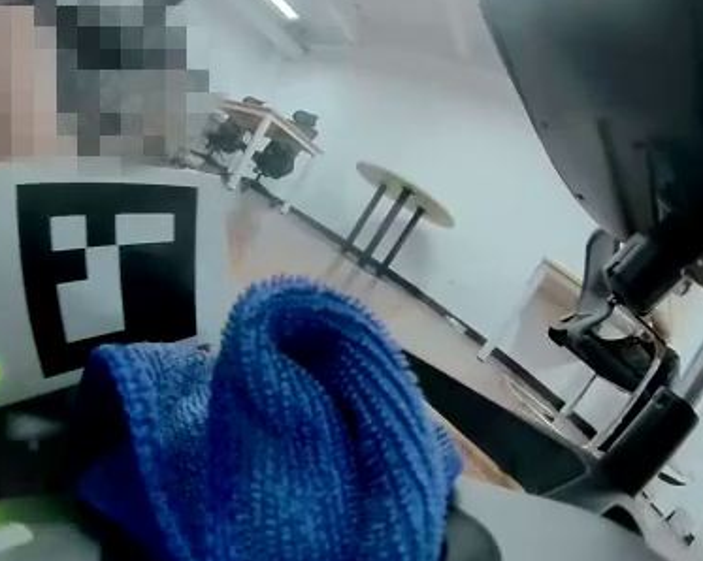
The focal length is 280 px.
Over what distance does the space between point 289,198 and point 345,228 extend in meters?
0.803

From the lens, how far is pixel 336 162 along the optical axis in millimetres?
3166

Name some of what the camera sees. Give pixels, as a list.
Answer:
- cloth (293, 479)

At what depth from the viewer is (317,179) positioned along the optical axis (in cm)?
321.4

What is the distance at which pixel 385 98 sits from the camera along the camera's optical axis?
3.068 metres

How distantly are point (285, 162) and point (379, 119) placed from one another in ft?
3.859

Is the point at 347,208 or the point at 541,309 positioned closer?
the point at 541,309

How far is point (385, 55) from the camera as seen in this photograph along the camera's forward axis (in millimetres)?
3135

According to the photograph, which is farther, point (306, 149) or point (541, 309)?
point (306, 149)

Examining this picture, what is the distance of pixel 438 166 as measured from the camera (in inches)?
110.89

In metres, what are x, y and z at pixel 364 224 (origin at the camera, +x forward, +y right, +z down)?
(2.855, 0.136, -0.557)

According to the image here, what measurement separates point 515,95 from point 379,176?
5.937 ft

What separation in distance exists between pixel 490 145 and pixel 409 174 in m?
0.866

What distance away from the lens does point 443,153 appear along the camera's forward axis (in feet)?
9.206

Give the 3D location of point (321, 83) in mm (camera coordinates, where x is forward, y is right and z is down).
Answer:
(3367, -318, -2591)

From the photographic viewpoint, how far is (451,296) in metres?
2.688

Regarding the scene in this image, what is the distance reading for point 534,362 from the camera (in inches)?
90.73

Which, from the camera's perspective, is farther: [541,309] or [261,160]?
[261,160]
